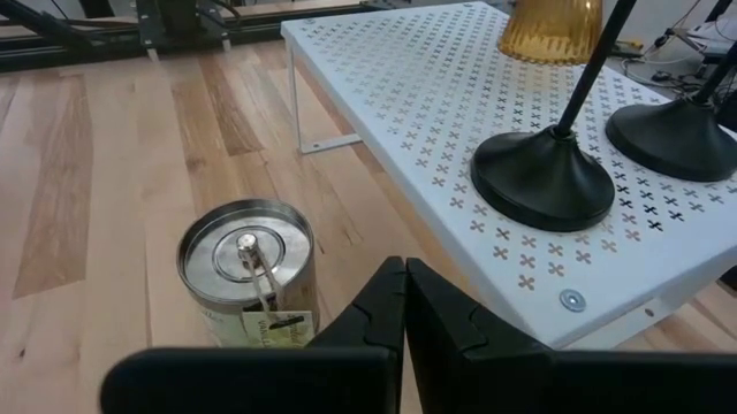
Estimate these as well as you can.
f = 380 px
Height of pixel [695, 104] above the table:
16.5 cm.
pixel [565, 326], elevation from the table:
13.6 cm.
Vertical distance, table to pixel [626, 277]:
13.6 cm.
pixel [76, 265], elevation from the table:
0.0 cm.
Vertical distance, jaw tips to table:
16.7 cm.
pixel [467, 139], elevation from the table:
13.7 cm.
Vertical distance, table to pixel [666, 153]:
14.6 cm.
